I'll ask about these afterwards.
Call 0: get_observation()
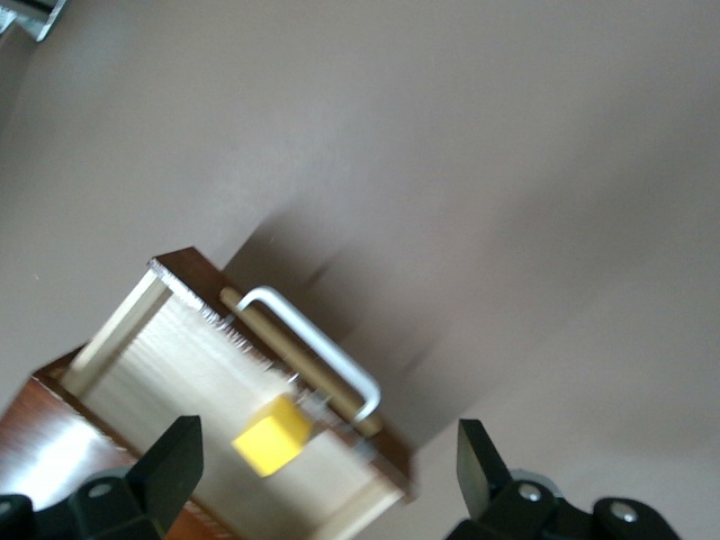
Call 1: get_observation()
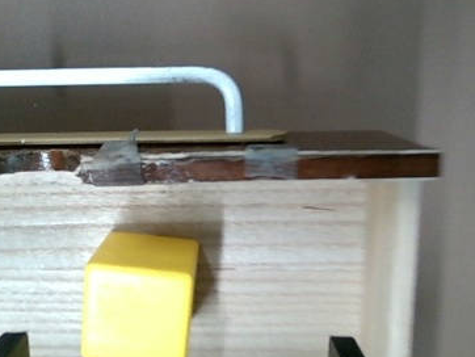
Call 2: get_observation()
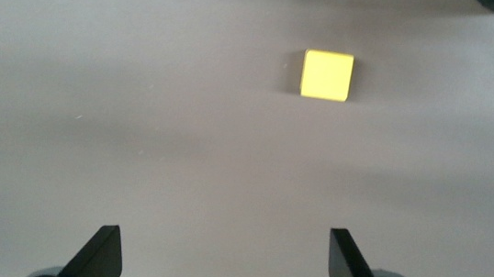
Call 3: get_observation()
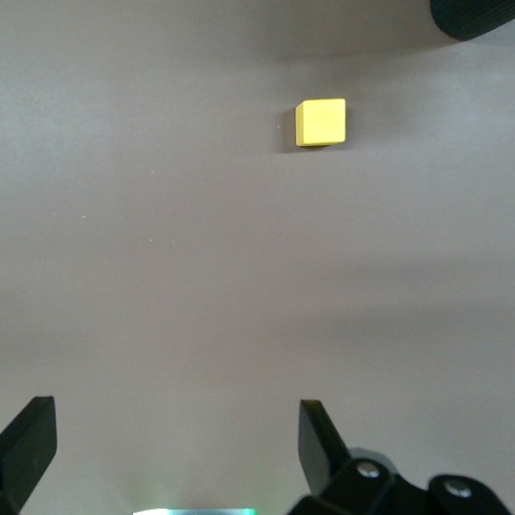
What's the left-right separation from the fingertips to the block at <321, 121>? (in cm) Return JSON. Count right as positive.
{"right_cm": 14.6}
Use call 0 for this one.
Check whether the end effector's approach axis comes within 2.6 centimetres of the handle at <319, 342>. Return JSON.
{"value": false}
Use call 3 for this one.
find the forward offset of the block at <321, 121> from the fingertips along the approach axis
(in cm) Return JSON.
{"value_cm": 34.4}
